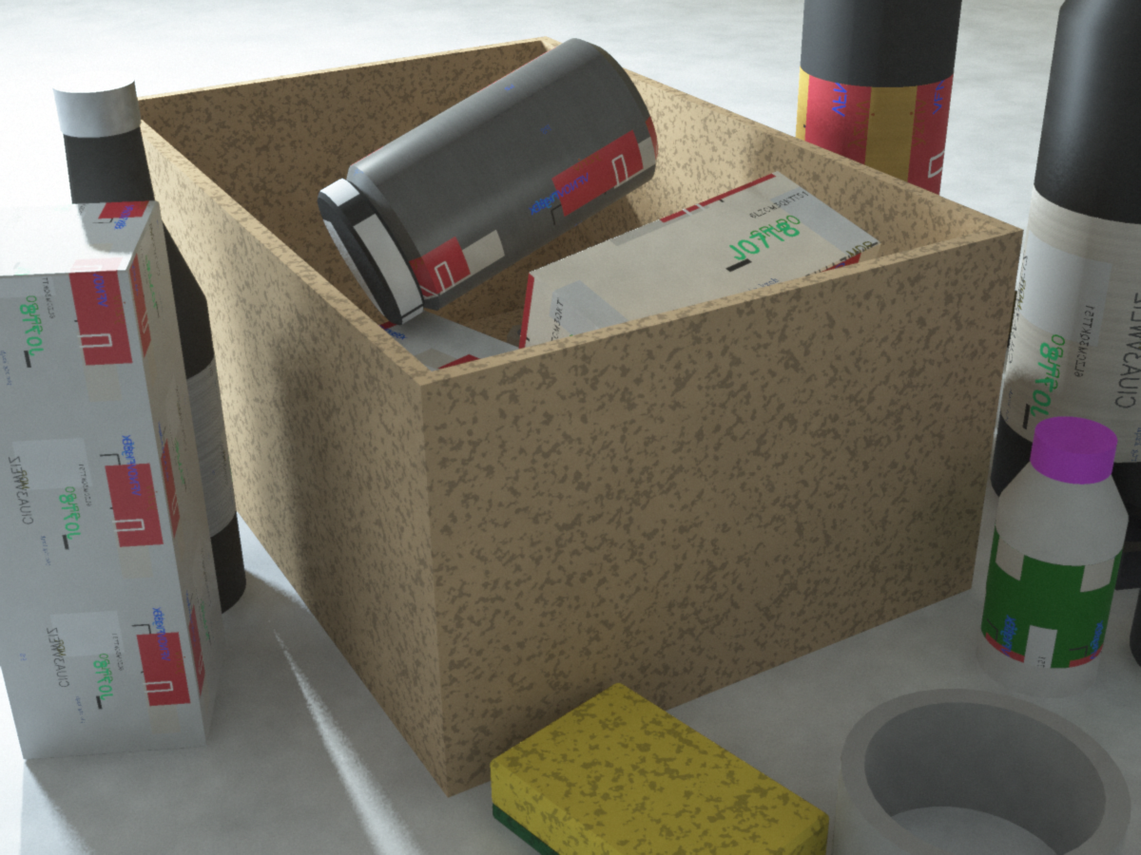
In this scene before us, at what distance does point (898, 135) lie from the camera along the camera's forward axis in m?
0.820

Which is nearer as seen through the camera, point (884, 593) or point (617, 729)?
point (617, 729)

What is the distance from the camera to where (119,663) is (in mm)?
538

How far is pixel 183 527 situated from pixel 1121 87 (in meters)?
0.413

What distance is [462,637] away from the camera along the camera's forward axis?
0.506 metres

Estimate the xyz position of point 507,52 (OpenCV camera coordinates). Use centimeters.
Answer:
(-3.7, -21.7, 84.1)

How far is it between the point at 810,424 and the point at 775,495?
31 mm

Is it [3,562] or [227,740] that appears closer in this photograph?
[3,562]

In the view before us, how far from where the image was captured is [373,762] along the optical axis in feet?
1.810

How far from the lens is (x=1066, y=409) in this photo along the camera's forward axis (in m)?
0.665

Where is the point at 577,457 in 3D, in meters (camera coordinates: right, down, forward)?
(0.002, 0.010, 0.499)

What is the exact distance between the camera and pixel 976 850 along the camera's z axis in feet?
1.668

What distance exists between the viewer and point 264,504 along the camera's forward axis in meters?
0.662

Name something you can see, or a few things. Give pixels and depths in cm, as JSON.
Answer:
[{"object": "bottle", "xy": [1053, 563], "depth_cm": 55.2}]

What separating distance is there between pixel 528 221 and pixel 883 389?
0.590 ft

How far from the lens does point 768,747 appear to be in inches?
21.93

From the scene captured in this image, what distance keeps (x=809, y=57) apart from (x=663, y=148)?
0.413ft

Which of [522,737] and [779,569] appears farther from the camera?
[779,569]
